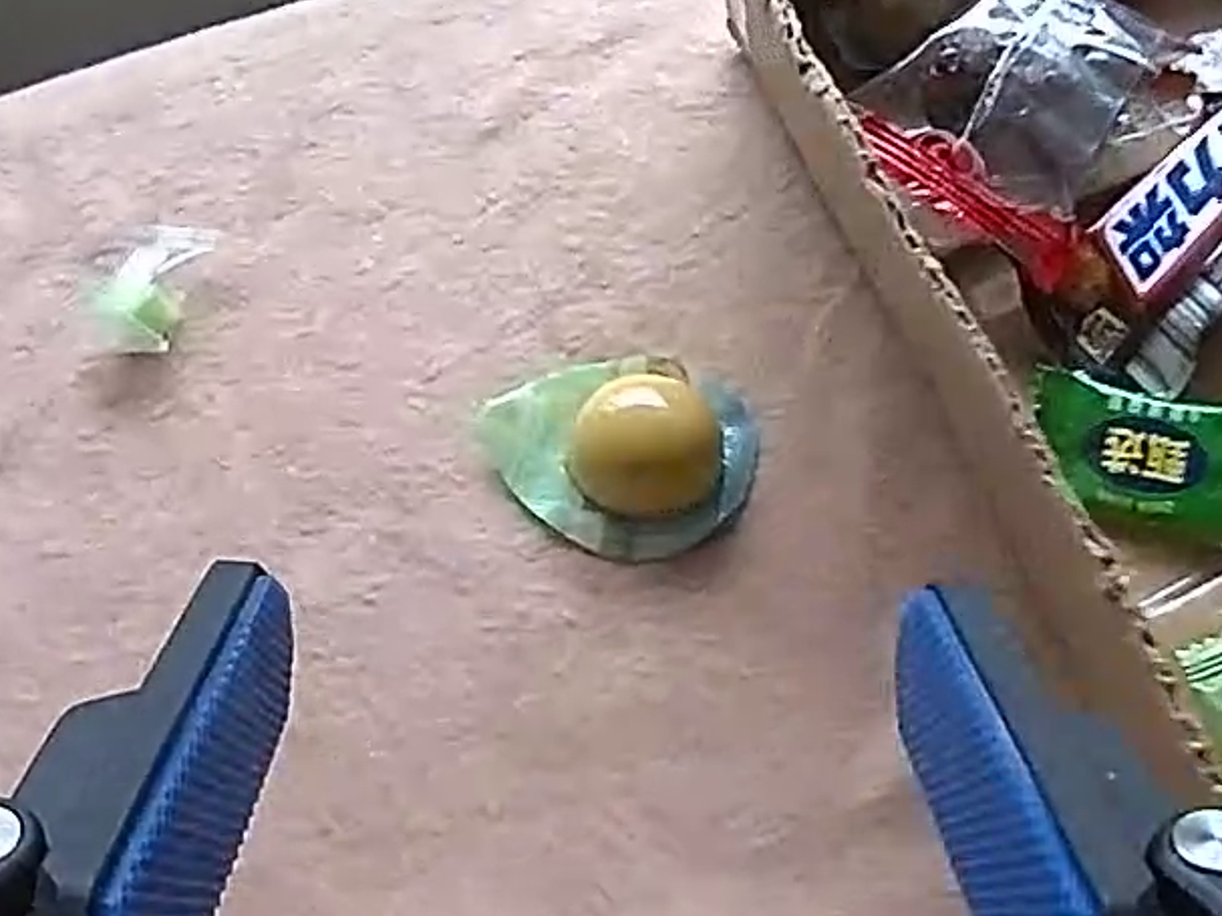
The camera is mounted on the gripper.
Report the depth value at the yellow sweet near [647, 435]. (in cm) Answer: 22.3 cm
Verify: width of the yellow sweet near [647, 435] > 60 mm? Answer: no
